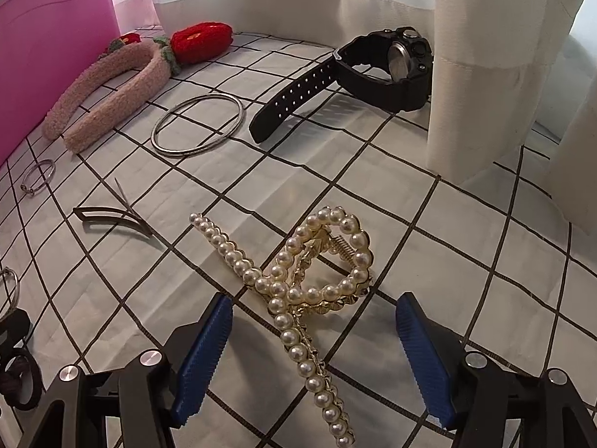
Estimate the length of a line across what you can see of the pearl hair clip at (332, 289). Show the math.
Actual span ≈ 3.7 cm
Opposite edges: (275, 327), (371, 264)
Apparent span = √((371 − 275)² + (327 − 264)²) = 115 px
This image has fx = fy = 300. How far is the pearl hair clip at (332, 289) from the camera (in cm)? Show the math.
Depth = focal length × actual span / apparent span = 300 × 3.7 / 115 = 9.7 cm
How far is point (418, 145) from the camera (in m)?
0.176
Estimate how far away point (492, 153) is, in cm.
14.5
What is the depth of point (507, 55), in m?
0.097
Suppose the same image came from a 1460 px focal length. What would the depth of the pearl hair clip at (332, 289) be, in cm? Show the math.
Depth = focal length × actual span / apparent span = 1460 × 3.7 / 115 = 47.0 cm
